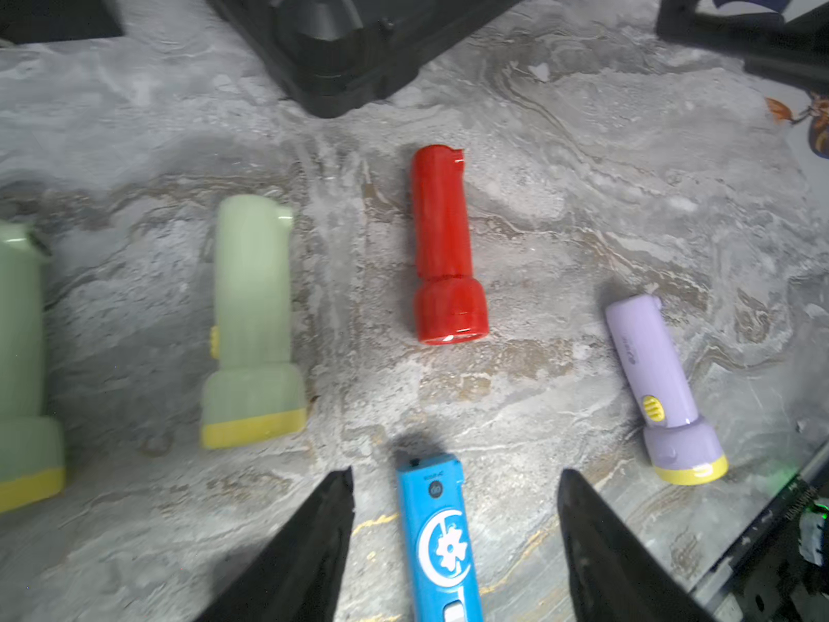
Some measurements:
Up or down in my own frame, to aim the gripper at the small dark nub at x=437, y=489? Down
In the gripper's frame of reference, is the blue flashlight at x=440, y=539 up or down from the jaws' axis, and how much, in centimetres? 10.0 cm down
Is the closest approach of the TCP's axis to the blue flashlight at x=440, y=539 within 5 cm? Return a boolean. False
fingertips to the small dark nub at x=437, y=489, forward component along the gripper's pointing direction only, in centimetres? 6.0 cm
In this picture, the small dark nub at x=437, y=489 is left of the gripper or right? Left
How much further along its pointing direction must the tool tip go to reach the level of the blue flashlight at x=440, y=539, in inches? 1.8 in
